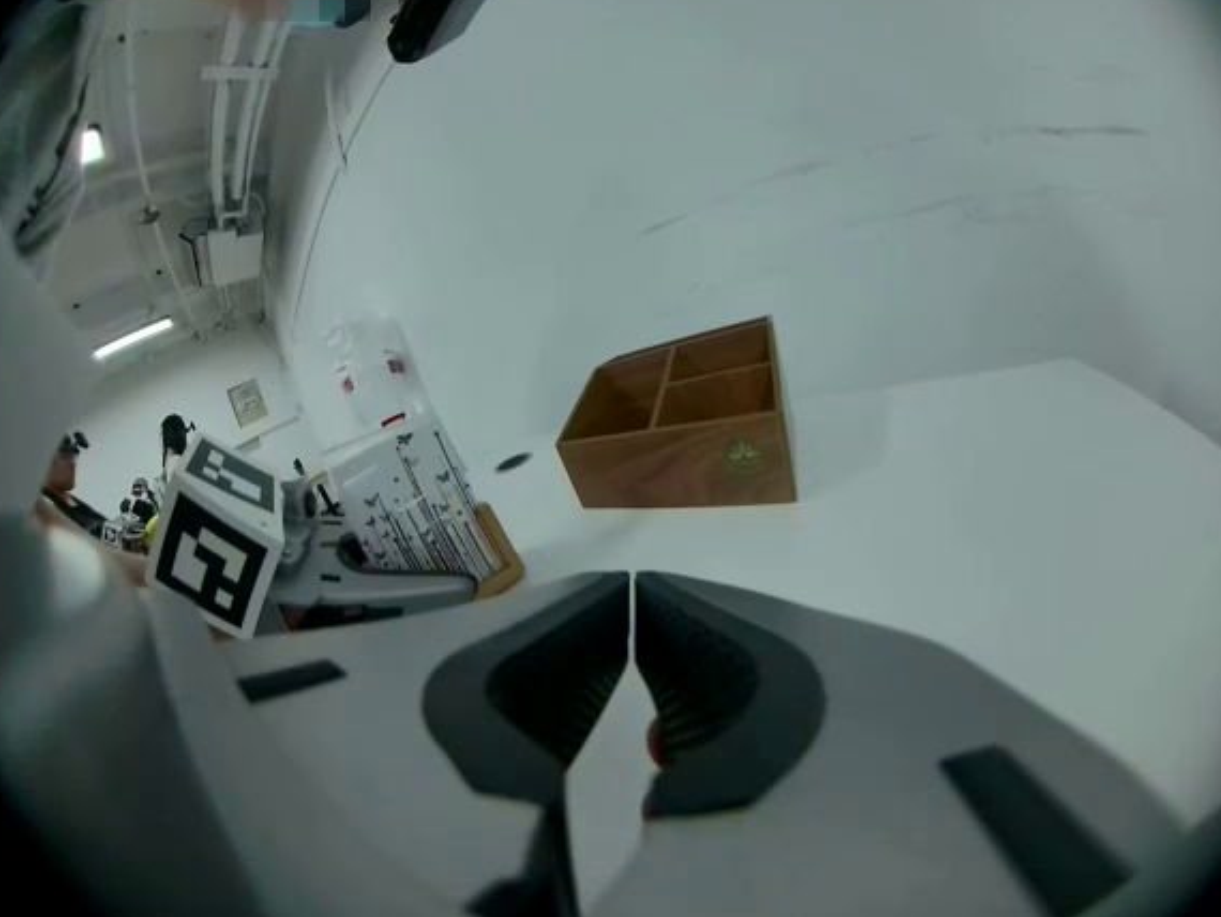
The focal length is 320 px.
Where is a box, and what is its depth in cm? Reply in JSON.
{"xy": [684, 427], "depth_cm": 23.0}
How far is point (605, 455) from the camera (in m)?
0.272
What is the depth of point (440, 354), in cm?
106.5
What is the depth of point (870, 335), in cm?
45.6
